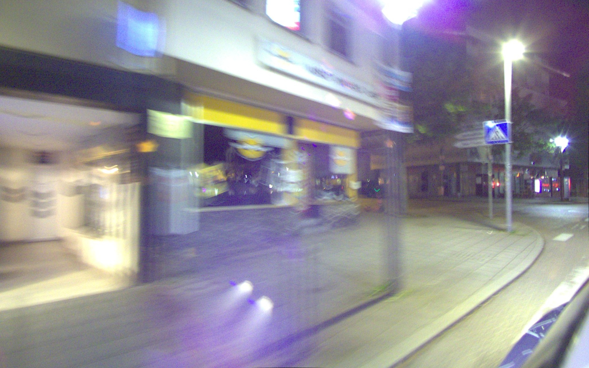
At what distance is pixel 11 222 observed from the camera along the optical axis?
8.06 m

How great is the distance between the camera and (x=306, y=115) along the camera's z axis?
8.60 metres

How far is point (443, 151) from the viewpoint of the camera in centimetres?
2512

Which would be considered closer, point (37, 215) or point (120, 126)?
point (120, 126)

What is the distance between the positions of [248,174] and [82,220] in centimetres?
787

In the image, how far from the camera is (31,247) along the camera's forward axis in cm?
787

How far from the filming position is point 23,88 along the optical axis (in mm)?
3482

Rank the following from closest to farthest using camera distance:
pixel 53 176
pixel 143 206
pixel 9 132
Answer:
pixel 143 206, pixel 9 132, pixel 53 176

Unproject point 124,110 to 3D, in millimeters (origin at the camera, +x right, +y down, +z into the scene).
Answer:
(-2461, -994, 4511)

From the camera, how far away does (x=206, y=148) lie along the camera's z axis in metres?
16.3

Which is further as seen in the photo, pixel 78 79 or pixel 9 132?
pixel 9 132

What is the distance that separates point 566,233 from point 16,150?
1526 cm

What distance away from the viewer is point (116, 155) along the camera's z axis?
5012mm

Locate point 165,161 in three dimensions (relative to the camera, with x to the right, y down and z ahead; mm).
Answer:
(-2386, -348, 5819)

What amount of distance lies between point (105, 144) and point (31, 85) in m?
1.90

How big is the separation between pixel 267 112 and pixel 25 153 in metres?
6.70

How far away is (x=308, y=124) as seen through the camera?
8.63m

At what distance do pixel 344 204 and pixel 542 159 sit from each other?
33209 millimetres

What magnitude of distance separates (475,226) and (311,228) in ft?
17.9

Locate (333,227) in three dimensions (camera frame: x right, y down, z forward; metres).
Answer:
(1.30, 1.37, 9.28)

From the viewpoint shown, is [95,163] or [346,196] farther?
[346,196]

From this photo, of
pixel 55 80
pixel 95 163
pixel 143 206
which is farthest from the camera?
pixel 95 163

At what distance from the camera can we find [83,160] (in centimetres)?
635
